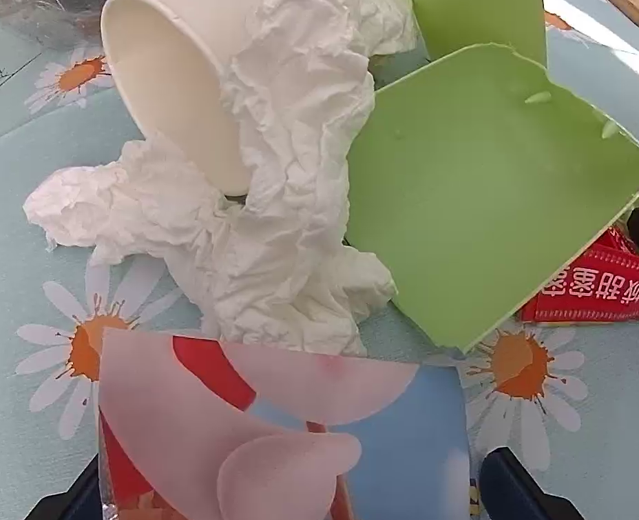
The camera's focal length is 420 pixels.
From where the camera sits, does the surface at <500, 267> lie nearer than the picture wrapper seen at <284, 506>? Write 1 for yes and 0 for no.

0

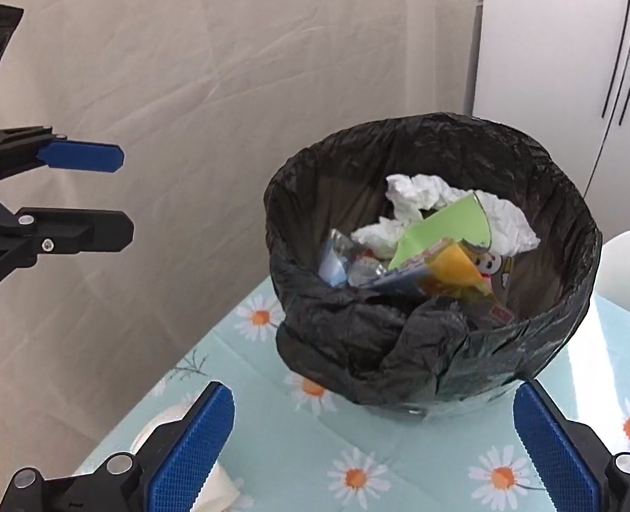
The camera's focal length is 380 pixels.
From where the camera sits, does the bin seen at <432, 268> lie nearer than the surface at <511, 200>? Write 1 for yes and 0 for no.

1

